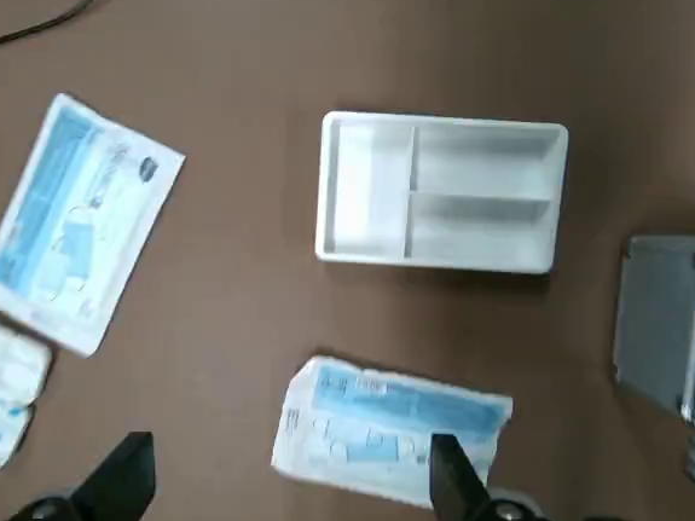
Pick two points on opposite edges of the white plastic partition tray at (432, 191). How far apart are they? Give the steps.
Real size ≈ 23.9 cm
Opposite edges: (319, 185), (560, 199)
Size in the image = √((560 − 319)² + (199 − 185)²) = 241 px
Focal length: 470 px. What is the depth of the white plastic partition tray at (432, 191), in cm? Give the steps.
Depth = focal length × real size / size in the image = 470 × 23.9 / 241 = 46.6 cm
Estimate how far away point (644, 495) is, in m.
0.523
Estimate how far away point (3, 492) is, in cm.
55.8
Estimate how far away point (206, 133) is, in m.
0.493
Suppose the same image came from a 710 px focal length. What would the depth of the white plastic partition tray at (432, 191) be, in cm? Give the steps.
Depth = focal length × real size / size in the image = 710 × 23.9 / 241 = 70.4 cm
